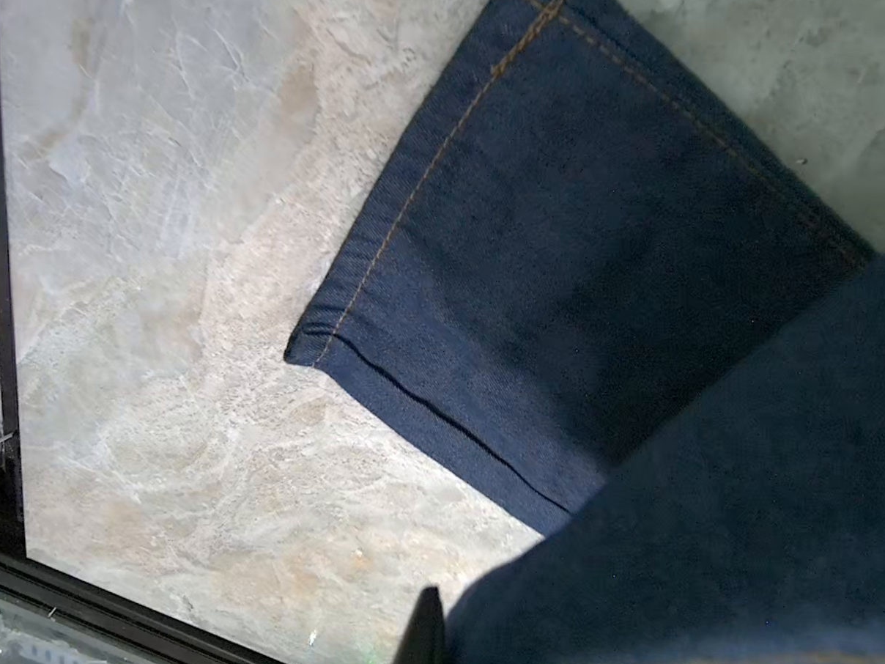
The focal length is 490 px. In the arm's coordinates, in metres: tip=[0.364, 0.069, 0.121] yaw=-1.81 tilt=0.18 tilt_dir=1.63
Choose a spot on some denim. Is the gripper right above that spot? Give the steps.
Denim: at (527, 323)
Spot straight below the gripper: (498, 322)
Offset right in the image ~ 0.011 m
Offset up in the image ~ 0.001 m
Image right, in the arm's axes = (cos(yaw), sin(yaw)) = (cos(-1.81), sin(-1.81)) = (-0.237, -0.972)
Image up, in the arm's axes = (-sin(yaw), cos(yaw)) = (0.972, -0.237)
Move = offset right * image right + offset up * image up = 0.011 * (-0.237, -0.972) + 0.001 * (0.972, -0.237) = (-0.002, -0.011) m
New position = tip + move = (0.364, 0.069) + (-0.002, -0.011) = (0.362, 0.058) m
Length of the move = sqrt((-0.002)**2 + (-0.011)**2) = 0.011 m
Lined up (within 0.02 m)? 0.011 < 0.02, so yes
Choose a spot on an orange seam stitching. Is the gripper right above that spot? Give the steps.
Orange seam stitching: at (547, 15)
Spot straight below the gripper: (498, 322)
Offset right in the image ~ 0.010 m
Offset up in the image ~ 0.094 m
Image right, in the arm's axes = (cos(yaw), sin(yaw)) = (cos(-1.81), sin(-1.81)) = (-0.237, -0.972)
Image up, in the arm's axes = (-sin(yaw), cos(yaw)) = (0.972, -0.237)
Move = offset right * image right + offset up * image up = 0.010 * (-0.237, -0.972) + 0.094 * (0.972, -0.237) = (0.089, -0.032) m
New position = tip + move = (0.364, 0.069) + (0.089, -0.032) = (0.453, 0.037) m
Length of the move = sqrt(0.089**2 + (-0.032)**2) = 0.095 m
Lined up (within 0.02 m)? 0.095 >= 0.02, so no
